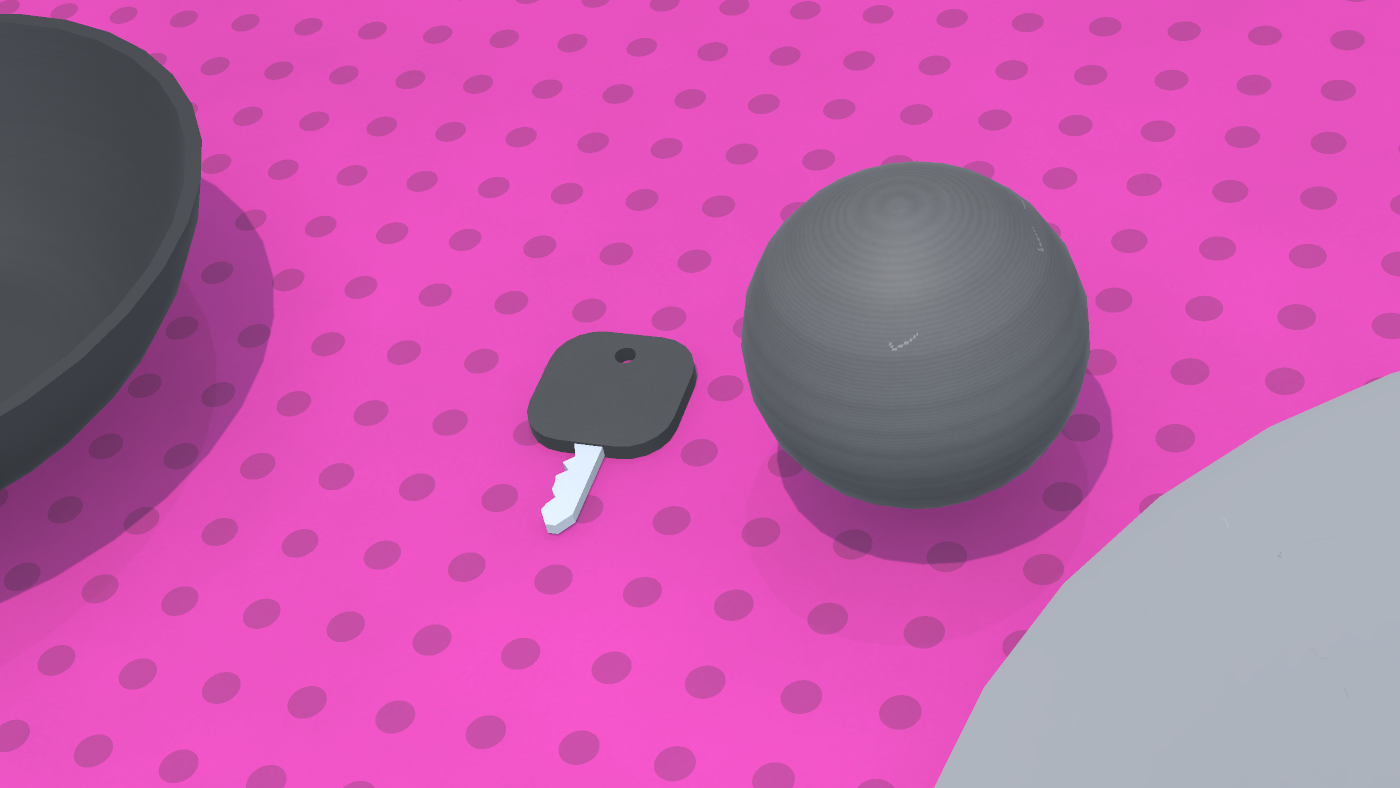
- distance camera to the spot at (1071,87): 0.458 m
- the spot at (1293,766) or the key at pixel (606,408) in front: The spot at (1293,766)
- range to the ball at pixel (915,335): 0.345 m
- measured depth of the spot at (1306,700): 0.333 m
